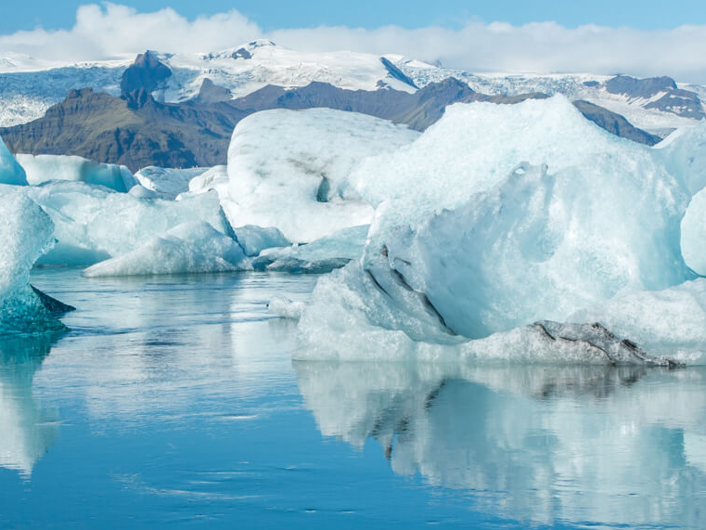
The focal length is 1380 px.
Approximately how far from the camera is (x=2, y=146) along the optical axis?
26.3 meters

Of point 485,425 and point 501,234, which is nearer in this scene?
point 485,425

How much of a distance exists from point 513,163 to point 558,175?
2.71 metres

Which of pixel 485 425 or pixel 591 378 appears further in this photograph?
pixel 591 378

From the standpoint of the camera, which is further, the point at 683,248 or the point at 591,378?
the point at 683,248

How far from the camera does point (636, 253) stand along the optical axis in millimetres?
6182

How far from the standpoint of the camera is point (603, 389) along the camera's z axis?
500 cm

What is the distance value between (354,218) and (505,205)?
48.8 feet

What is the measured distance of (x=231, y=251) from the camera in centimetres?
1714

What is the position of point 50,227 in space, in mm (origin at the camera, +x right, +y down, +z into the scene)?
(-1691, -209, 7604)

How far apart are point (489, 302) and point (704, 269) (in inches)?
43.8

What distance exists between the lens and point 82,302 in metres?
11.0

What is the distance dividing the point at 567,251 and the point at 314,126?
1742 centimetres

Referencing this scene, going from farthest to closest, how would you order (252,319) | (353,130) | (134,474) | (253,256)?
(353,130) > (253,256) > (252,319) > (134,474)

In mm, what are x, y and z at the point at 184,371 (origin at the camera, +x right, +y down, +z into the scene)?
(-703, 444, 5686)

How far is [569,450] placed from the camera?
143 inches

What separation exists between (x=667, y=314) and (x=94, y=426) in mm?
2661

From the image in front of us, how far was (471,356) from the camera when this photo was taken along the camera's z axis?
585cm

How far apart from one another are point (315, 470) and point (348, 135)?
19535 millimetres

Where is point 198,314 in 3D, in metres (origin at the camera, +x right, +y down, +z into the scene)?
(-1.06, 0.34, 9.35)

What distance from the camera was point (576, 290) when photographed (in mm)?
6363

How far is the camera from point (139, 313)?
954cm

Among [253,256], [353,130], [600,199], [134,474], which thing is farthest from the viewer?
[353,130]
